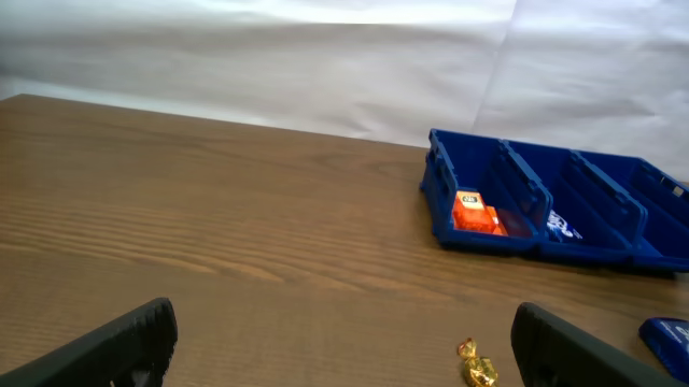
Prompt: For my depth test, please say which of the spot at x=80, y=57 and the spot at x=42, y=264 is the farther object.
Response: spot at x=80, y=57

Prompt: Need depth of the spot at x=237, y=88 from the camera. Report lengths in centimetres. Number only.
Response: 58.0

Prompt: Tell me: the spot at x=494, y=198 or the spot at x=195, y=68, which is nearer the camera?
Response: spot at x=494, y=198

